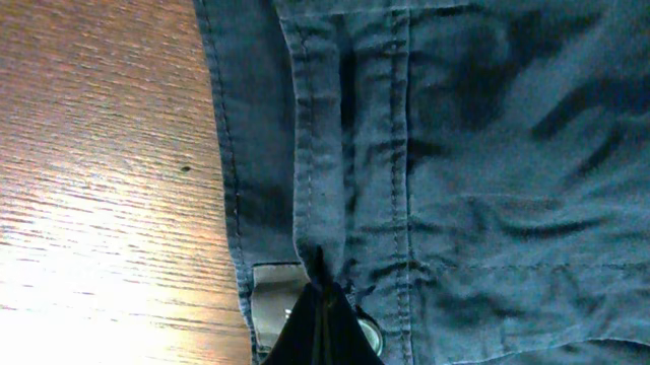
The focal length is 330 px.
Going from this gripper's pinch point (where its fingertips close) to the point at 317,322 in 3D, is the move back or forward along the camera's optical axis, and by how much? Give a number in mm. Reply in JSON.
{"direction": "back", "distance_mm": 25}

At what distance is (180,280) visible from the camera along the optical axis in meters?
0.12

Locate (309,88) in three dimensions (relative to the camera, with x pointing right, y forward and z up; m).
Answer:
(-0.005, 0.096, 0.028)

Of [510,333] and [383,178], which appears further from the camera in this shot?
[510,333]

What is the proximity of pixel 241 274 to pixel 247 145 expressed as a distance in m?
0.04

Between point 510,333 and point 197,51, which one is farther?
point 510,333

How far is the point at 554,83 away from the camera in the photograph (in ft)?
0.33

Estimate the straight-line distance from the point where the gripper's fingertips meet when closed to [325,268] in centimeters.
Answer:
1.7

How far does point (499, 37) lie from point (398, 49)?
29mm

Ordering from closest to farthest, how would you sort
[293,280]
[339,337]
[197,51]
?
[339,337] → [197,51] → [293,280]

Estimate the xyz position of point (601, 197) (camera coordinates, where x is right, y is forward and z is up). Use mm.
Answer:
(93, 111, -5)

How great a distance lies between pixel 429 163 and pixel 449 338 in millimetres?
71

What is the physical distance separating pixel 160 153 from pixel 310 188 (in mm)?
46

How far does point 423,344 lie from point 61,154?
0.14 meters

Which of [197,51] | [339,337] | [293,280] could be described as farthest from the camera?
[293,280]

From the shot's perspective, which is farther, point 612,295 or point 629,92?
point 612,295

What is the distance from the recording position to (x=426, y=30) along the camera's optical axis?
0.09m

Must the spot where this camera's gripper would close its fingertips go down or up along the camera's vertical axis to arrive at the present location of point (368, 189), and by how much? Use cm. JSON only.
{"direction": "up", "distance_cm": 3.2}

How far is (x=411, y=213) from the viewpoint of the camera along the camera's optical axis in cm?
10.9

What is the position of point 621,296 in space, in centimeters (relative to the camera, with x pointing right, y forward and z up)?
(11.5, 12.7, -4.4)

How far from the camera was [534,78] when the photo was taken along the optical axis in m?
0.10

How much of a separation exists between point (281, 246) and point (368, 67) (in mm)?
63

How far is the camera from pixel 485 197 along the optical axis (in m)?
0.11

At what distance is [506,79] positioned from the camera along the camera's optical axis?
97 mm

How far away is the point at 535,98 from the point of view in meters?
0.10

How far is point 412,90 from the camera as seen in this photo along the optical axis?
9.8 centimetres

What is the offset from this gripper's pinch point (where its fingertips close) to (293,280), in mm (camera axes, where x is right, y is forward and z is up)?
(-11, 18, 0)
